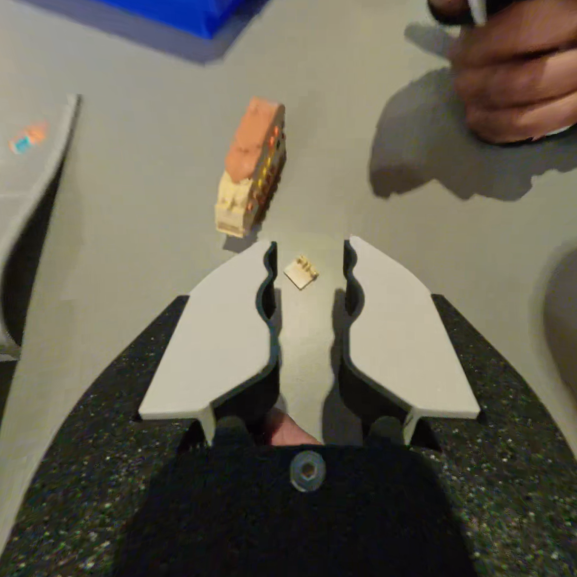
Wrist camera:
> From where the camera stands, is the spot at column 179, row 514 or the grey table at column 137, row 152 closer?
The spot at column 179, row 514 is nearer the lens.
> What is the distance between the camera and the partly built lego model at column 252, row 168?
Roughly 156 mm.
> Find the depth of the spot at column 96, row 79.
Around 233 mm.
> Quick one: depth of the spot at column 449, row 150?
210 mm or so.
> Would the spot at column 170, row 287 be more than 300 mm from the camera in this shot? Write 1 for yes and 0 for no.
0
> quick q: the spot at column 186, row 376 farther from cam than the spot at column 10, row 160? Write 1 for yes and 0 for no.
0
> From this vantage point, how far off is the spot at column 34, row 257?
Roughly 191 mm.
